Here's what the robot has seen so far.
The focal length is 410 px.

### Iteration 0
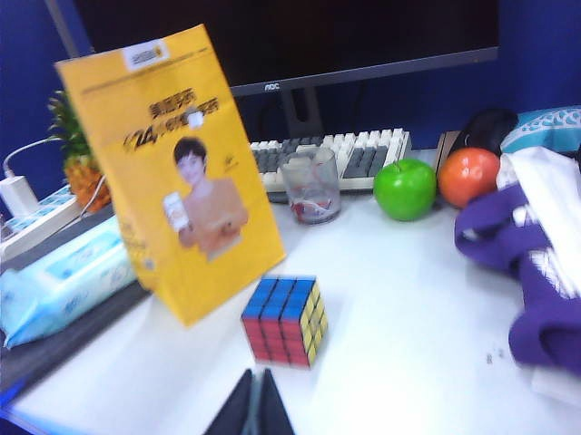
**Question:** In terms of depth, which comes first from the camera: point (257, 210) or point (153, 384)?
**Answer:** Point (153, 384).


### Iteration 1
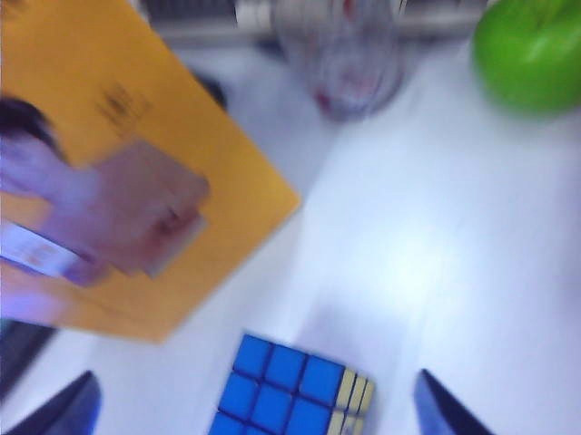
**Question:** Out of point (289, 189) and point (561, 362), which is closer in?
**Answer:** Point (561, 362).

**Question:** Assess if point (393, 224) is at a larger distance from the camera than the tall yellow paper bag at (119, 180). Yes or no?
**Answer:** Yes.

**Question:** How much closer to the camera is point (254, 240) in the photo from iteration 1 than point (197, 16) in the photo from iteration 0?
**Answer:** 31.2cm.

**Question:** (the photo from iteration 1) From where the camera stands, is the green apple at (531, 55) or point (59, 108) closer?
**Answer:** Point (59, 108).

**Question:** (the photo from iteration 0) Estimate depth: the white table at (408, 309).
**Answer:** Approx. 41.6cm.

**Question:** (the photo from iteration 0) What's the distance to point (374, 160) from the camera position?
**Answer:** Approx. 64.3cm.

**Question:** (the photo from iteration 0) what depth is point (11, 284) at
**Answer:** Approx. 49.0cm.

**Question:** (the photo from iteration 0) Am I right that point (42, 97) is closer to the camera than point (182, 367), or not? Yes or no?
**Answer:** No.

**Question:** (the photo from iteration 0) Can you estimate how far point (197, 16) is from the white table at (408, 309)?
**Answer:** Approx. 50.4cm.

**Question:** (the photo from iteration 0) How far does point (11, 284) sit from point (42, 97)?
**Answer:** Approx. 50.8cm.

